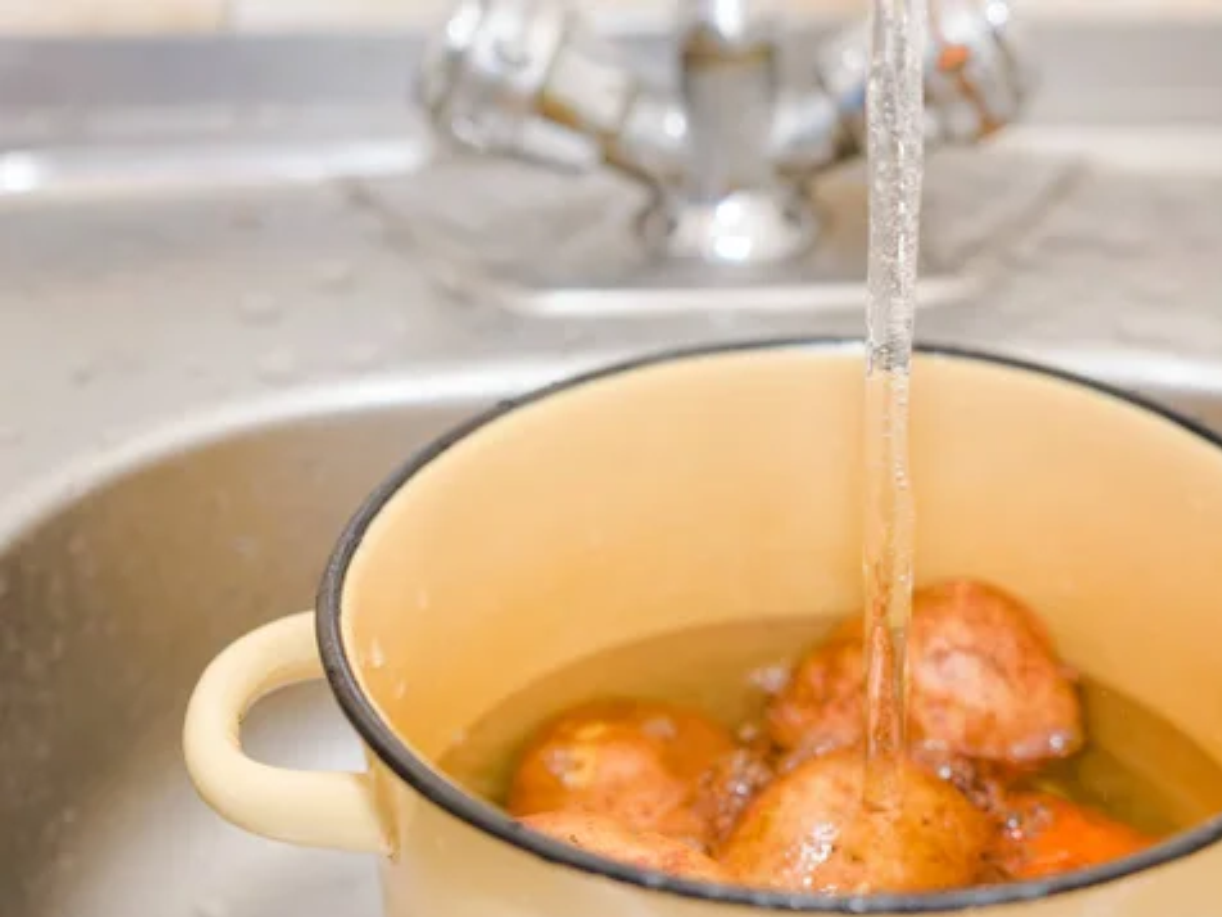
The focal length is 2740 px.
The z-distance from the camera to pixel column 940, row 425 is 58.0 centimeters.
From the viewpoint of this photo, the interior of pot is 60.4 centimeters away.
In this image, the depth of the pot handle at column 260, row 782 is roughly 48.3 centimeters.
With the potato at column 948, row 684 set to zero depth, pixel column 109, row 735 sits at 10.4 centimeters.
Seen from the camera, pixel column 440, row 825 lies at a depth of 45.9 centimeters.
